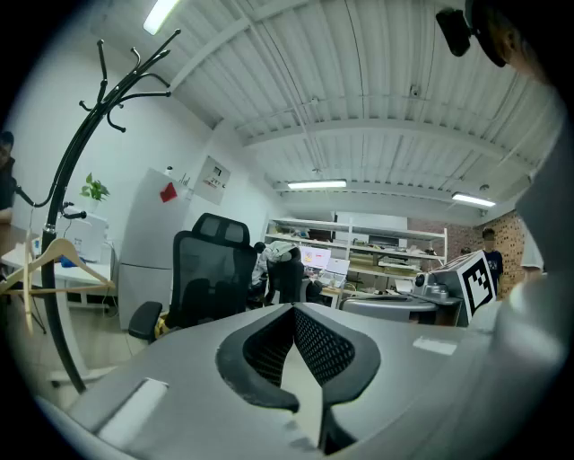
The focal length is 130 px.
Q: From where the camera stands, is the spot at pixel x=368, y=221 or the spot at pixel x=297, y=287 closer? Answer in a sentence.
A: When the spot at pixel x=368, y=221 and the spot at pixel x=297, y=287 are compared by distance to the camera, the closer is the spot at pixel x=297, y=287.
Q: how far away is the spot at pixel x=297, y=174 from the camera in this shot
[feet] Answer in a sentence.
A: The z-distance from the camera to the spot at pixel x=297, y=174 is 9.5 ft.
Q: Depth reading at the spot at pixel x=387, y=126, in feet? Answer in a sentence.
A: The distance from the camera to the spot at pixel x=387, y=126 is 3.8 ft.
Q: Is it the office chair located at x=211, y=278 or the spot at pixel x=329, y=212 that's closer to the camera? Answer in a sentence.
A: For the office chair located at x=211, y=278 versus the spot at pixel x=329, y=212, closer to the camera is the office chair located at x=211, y=278.
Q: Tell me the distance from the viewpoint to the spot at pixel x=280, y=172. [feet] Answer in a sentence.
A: The camera sees the spot at pixel x=280, y=172 at a depth of 9.7 ft.
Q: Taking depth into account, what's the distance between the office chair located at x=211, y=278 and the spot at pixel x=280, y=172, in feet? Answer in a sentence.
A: The estimated distance from the spot at pixel x=280, y=172 to the office chair located at x=211, y=278 is 9.2 ft.
